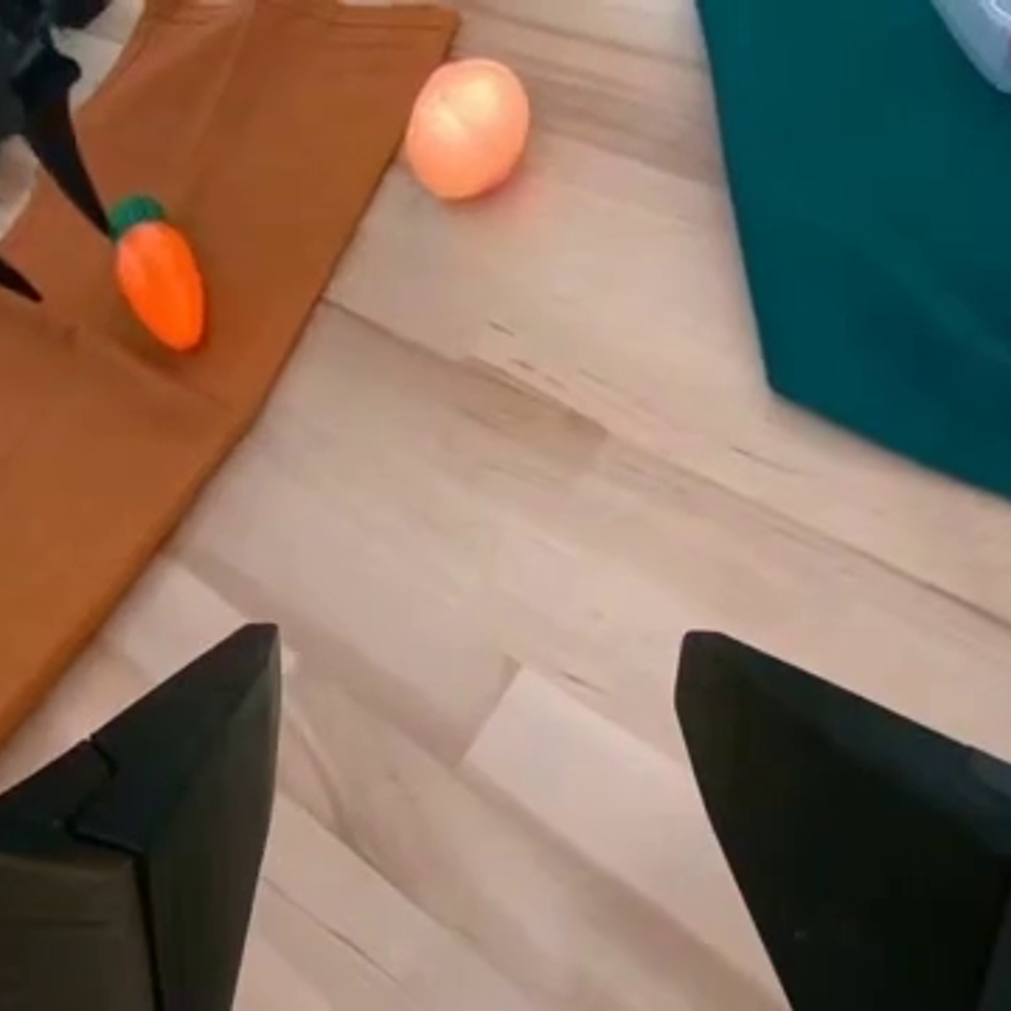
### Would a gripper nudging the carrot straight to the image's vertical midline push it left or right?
Right.

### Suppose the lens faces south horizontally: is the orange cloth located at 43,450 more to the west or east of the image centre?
East.

